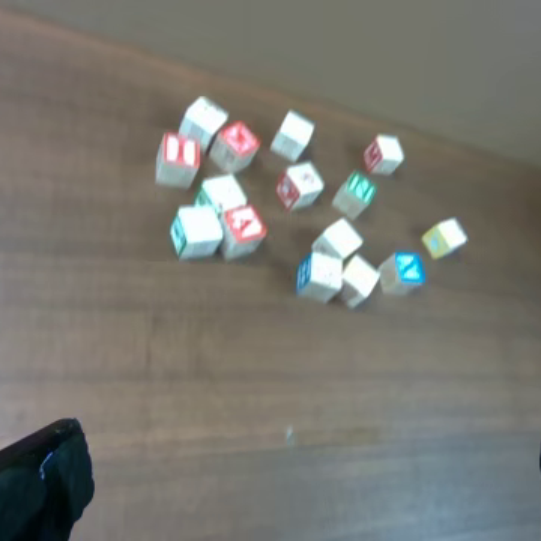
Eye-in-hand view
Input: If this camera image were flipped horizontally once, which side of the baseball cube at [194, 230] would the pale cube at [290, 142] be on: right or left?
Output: Left.
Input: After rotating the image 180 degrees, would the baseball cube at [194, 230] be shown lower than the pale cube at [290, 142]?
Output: No.
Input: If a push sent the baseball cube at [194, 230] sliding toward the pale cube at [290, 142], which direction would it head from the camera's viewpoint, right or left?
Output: Right.
